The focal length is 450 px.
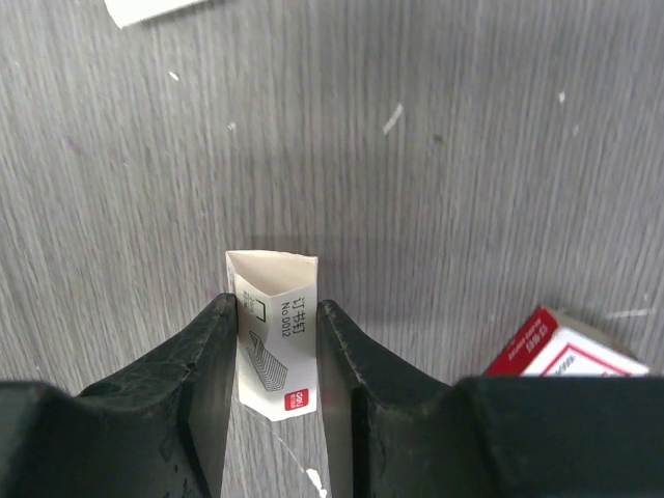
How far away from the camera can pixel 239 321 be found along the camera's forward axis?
0.456 ft

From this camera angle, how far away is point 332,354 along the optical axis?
0.331 ft

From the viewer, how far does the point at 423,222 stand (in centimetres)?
15.9

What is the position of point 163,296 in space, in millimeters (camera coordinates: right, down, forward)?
(-65, 18, 167)

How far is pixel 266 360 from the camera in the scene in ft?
0.452

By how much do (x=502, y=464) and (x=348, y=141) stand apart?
12.6 cm

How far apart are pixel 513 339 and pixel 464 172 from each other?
0.069m

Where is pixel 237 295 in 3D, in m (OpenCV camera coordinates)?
(-0.030, 0.014, 0.137)

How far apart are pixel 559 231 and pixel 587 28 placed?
0.206 ft

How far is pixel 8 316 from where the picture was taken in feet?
0.554

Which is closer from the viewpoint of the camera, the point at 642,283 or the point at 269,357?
the point at 269,357

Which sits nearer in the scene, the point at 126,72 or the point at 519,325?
the point at 126,72

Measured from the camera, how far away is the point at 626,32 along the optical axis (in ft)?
0.453

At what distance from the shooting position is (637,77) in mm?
143

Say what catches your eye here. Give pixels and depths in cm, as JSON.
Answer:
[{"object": "staple box", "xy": [273, 342], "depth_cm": 13.5}]

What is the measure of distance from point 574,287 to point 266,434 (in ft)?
0.448

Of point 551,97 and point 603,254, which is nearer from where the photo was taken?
point 551,97

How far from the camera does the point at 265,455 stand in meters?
0.201
